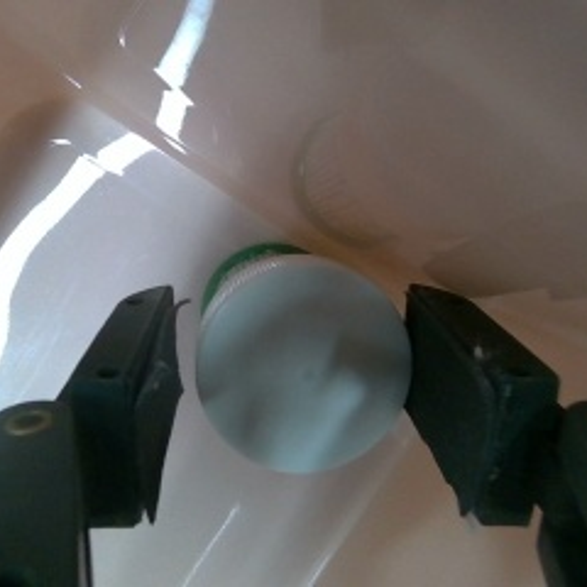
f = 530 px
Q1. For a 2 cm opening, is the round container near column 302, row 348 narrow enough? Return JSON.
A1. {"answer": false}

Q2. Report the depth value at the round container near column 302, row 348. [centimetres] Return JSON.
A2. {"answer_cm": 9.0}

